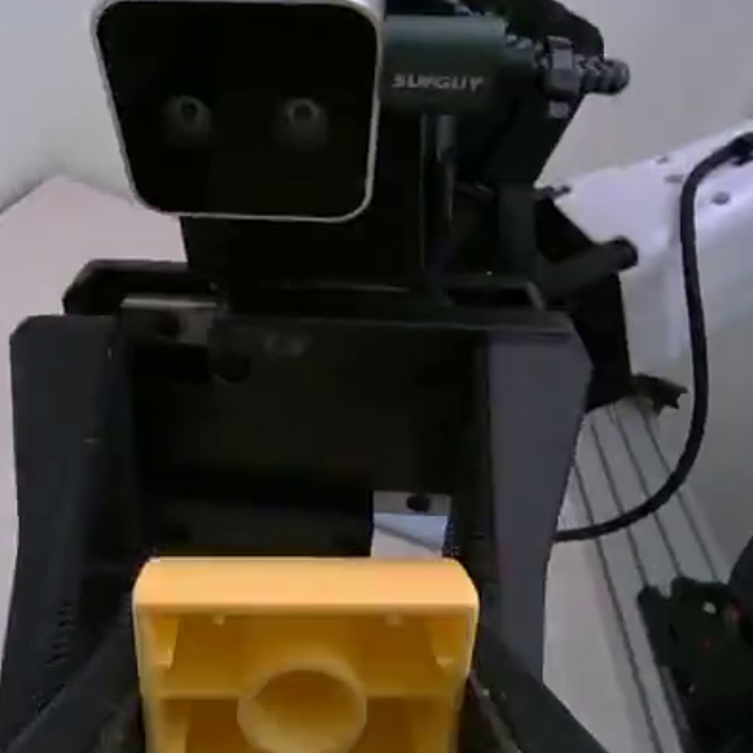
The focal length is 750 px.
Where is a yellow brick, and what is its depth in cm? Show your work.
Location: (306, 585)
Edge pixels: (140, 688), (465, 688)
Apparent span = 465 − 140 = 325 px
True span ≈ 3.1 cm
Distance = focal length × true span / apparent span = 750 × 3.1 / 325 = 7.2 cm
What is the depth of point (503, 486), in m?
0.117
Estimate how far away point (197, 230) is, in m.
0.154
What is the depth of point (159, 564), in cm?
7.1
